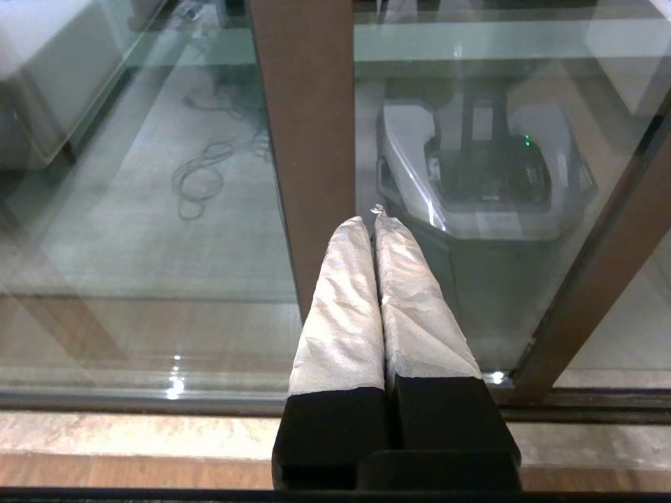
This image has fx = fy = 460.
Query: For this image, determine the depth of the point at <539, 410>.
A) 1.082 m B) 0.664 m
Result: A
Query: For this photo, is the point at <516, 39> or the point at <25, 259> closer to the camera?
A) the point at <516, 39> B) the point at <25, 259>
Result: A
Query: How far back from the lens is the point at <179, 293>?
A) 0.815 m B) 1.335 m
Result: A
Query: Of the two, the point at <324, 181> and the point at <623, 376>, which is closest to the camera?
A) the point at <324, 181> B) the point at <623, 376>
Result: A
Query: How far off is the point at <217, 379> from whoever took this picture?
A) 1.118 m B) 1.614 m
Result: A
